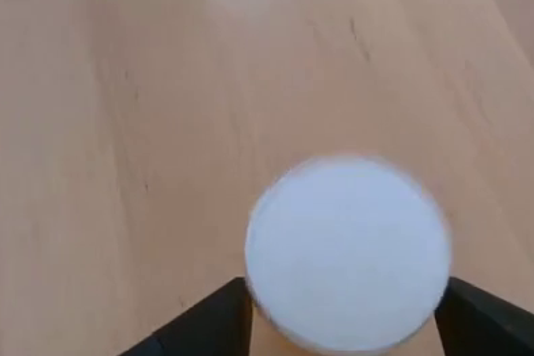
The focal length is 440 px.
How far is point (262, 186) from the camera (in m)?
0.17
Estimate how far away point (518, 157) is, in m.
0.18
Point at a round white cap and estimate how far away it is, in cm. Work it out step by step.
Position in the image: (347, 252)
Edge pixels: (245, 239), (449, 273)
Size in the image = √((449 - 245)² + (273 - 239)²) = 207 px
Physical size ≈ 4.6 cm
Depth = focal length · physical size / size in the image = 440 · 4.6 / 207 = 9.8 cm
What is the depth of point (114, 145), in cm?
17.6
